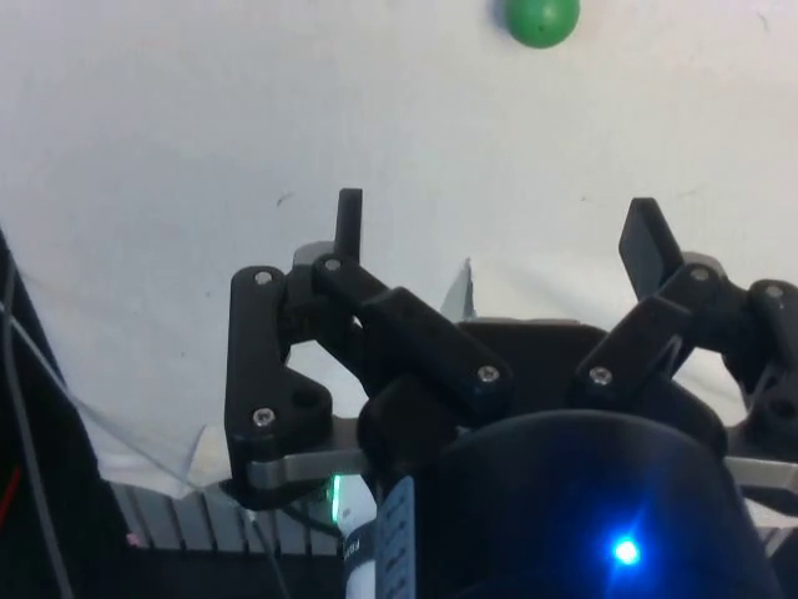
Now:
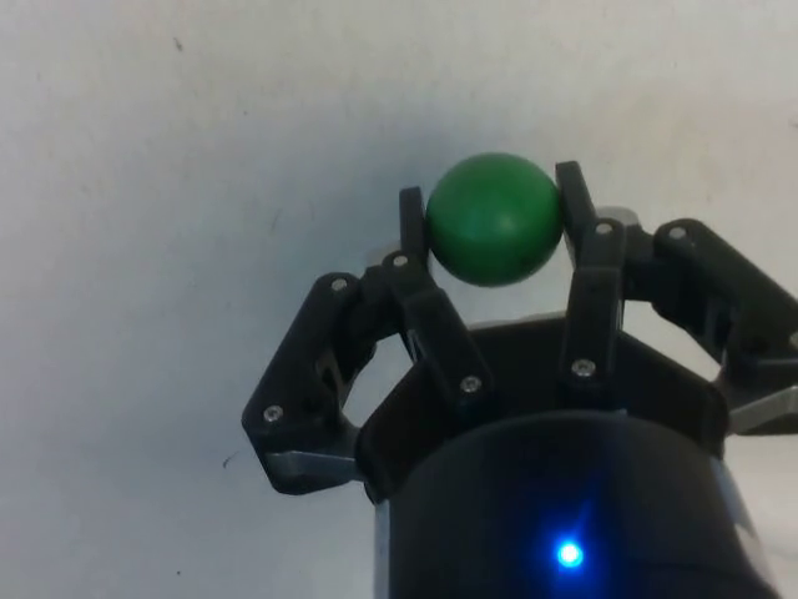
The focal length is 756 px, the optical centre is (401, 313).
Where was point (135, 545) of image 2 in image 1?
[183, 260]
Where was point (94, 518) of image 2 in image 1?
[160, 227]
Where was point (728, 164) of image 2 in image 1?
[712, 33]
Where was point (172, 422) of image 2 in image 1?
[253, 153]
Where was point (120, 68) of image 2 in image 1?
out of view
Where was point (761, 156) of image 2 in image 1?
[733, 32]
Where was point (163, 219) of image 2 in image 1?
out of view
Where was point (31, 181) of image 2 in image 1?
out of view
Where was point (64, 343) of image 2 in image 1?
[196, 63]
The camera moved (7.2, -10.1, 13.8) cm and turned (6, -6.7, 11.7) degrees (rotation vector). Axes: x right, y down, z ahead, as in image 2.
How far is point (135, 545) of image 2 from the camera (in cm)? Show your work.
Same point in image 1: (183, 260)
Lens distortion: small
Without the rotation = (183, 260) rotated by (-6, 6.7, -11.7) degrees = (277, 374)
Shift in y = 374 - 545 = -171 px
Pixels from centre = 374 - 313 = 61 px
Depth = (focal length · move down - pixels from centre · move ahead) / shift = (756 · (-10.1) - 61 · 13.8) / (-171) = (-7635.6 - 841.8) / (-171) = -8477.4 / (-171) = 49.6 cm
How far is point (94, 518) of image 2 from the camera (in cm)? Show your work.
Same point in image 1: (160, 227)
Lens distortion: small
Without the rotation = (160, 227) rotated by (-6, 6.7, -11.7) degrees = (250, 348)
Shift in y = 348 - 518 = -170 px
Pixels from centre = 348 - 313 = 35 px
Depth = (focal length · move down - pixels from centre · move ahead) / shift = (756 · (-10.1) - 35 · 13.8) / (-170) = (-7635.6 - 483) / (-170) = -8118.6 / (-170) = 47.8 cm
